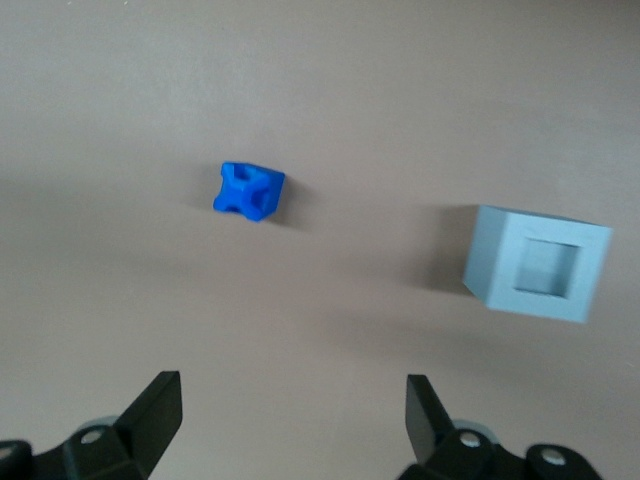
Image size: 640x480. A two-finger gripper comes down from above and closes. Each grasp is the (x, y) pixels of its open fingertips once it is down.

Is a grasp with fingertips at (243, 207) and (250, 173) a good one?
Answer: No

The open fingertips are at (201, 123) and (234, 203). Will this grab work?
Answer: No

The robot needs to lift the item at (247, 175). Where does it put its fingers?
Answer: [[230, 151], [261, 230]]

